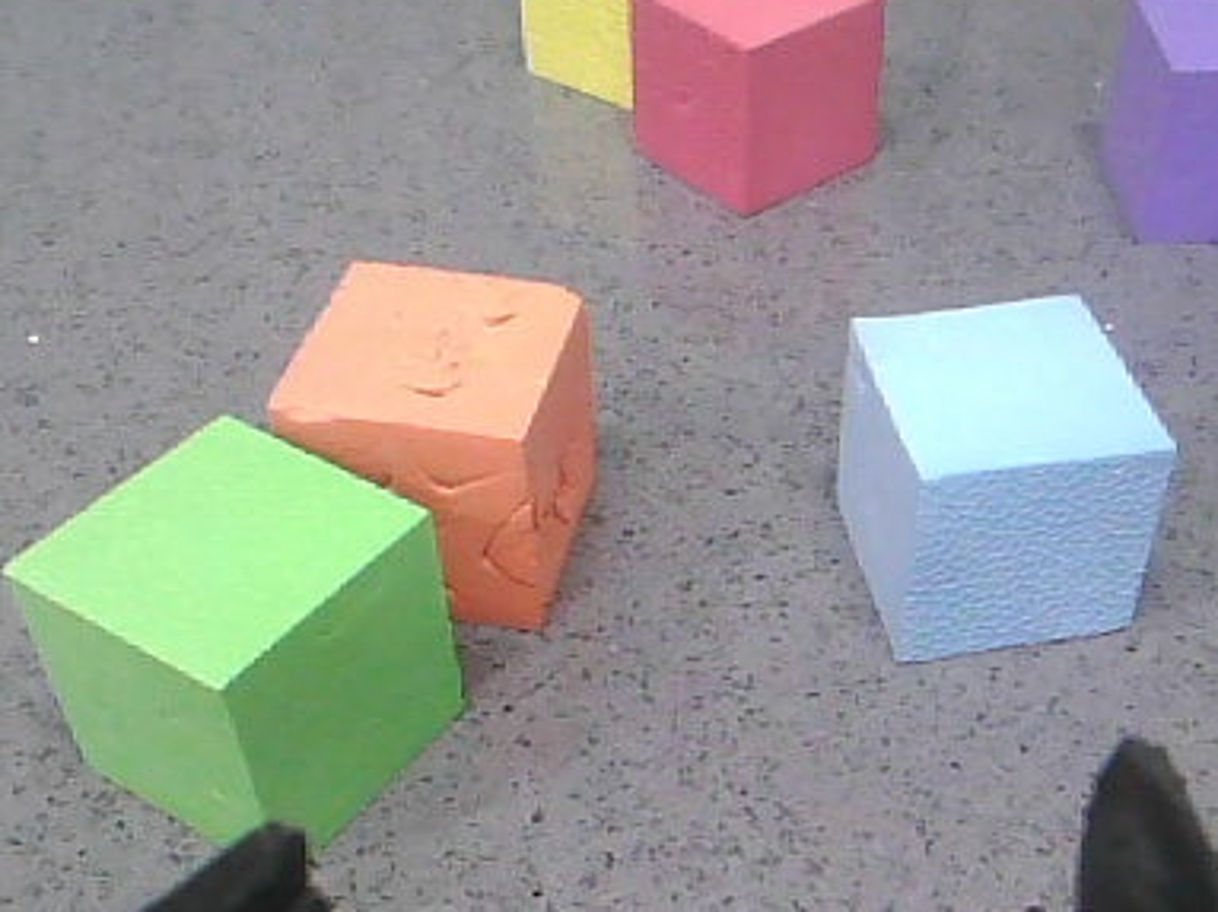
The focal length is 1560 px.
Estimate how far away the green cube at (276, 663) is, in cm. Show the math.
Physical size: about 8.5 cm
Edges: (141, 471), (371, 799)
Size in pixels = sqrt((371 - 141)^2 + (799 - 471)^2) = 401 px
Distance from the camera = focal length * physical size / size in pixels = 1560 * 8.5 / 401 = 33.1 cm
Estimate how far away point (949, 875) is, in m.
0.34
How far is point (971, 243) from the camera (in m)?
0.51
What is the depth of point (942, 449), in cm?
34.3
